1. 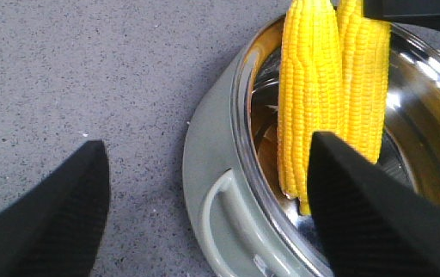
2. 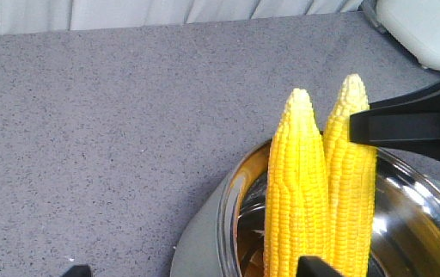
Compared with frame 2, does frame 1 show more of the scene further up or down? down
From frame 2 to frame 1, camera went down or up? down
